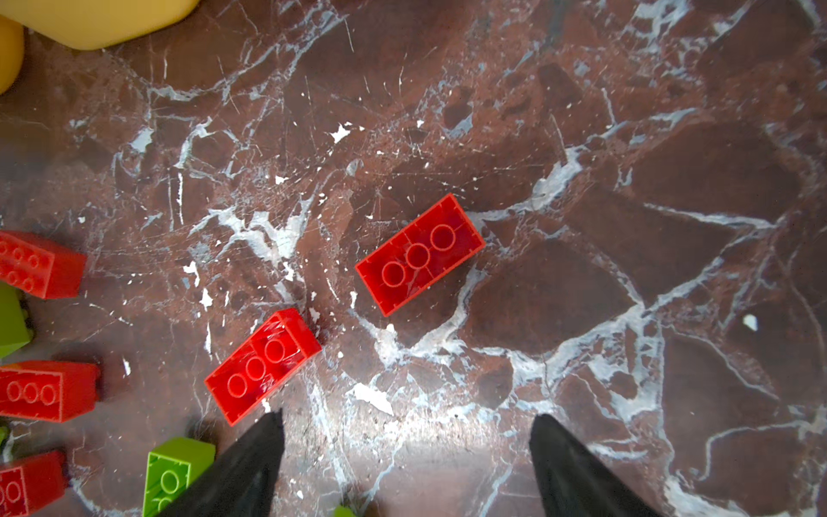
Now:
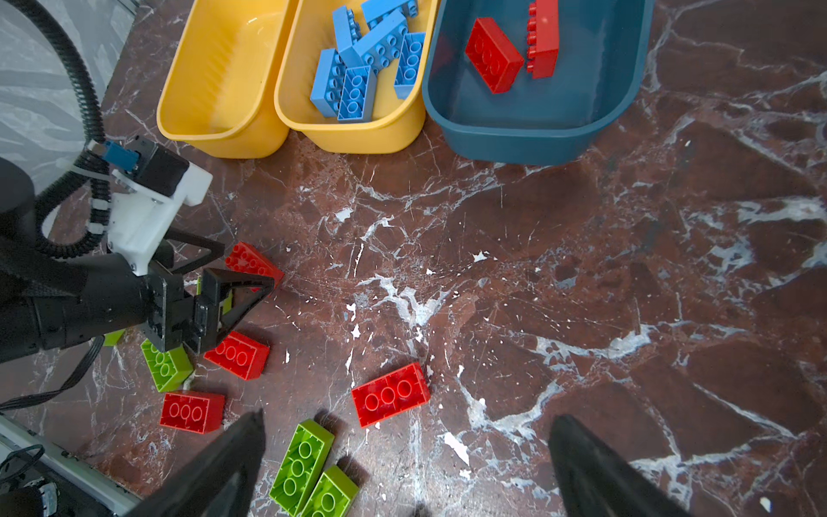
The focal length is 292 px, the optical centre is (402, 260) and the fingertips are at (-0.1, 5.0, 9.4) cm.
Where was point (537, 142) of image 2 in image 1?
out of view
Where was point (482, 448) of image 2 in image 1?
[404, 387]
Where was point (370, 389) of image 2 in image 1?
[230, 369]
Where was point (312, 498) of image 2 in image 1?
out of view
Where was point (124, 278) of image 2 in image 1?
out of view
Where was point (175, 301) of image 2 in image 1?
out of view
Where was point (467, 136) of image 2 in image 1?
out of view
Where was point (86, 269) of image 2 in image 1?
out of view
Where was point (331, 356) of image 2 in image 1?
[183, 343]
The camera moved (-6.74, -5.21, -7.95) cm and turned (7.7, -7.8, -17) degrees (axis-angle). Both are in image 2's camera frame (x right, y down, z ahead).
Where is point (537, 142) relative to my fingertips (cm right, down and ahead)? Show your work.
Match in image 1: out of view, so can't triangulate
Estimated depth: about 23.1 cm
Right of the camera: about 10.7 cm
Down from the camera: about -8.8 cm
From the fingertips = (right, down, depth) - fingertips = (10.7, -8.8, 23.1) - (-0.1, 5.0, 9.4) = (10.8, -13.8, 13.7) cm
Between the fingers? no
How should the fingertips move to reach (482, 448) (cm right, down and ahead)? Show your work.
Match in image 1: (404, 387)
Lens distortion: small
Corrected for the turn = (404, 387) rotated by (-7.7, 7.8, 17) degrees = (399, 437)
Disparity in x = 399 - 482 = -83 px
Pixels from centre = 399 - 402 = -3 px
Depth = (focal length * move right - pixels from centre * move ahead) / disparity = (292 * (-6.74) - (-3) * (-7.95)) / (-83) = (-1968.08 - 23.85) / (-83) = -1991.93 / (-83) = 24.0 cm
Right of the camera: about 6.6 cm
Down from the camera: about 14.5 cm
From the fingertips = (right, down, depth) - fingertips = (6.6, 14.5, 24.0) - (-0.1, 5.0, 9.4) = (6.7, 9.5, 14.6) cm
Between the fingers? no
